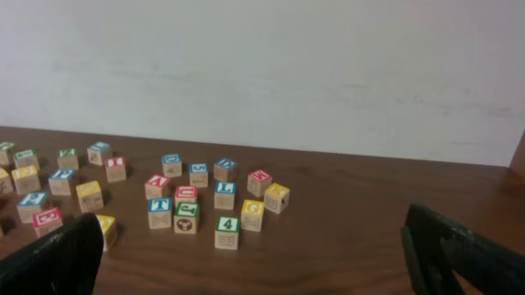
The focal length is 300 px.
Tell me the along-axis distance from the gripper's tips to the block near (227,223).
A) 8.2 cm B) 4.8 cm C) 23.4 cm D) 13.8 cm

C)

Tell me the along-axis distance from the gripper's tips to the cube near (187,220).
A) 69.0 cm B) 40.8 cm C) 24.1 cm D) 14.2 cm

C)

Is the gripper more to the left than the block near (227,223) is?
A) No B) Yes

A)

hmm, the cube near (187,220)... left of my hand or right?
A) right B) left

B)

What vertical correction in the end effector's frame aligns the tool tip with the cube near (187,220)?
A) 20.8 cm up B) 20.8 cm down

B)

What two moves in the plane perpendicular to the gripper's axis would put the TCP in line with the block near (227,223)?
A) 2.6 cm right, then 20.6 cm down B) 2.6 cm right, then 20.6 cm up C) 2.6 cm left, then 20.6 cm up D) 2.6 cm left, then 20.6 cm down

D)

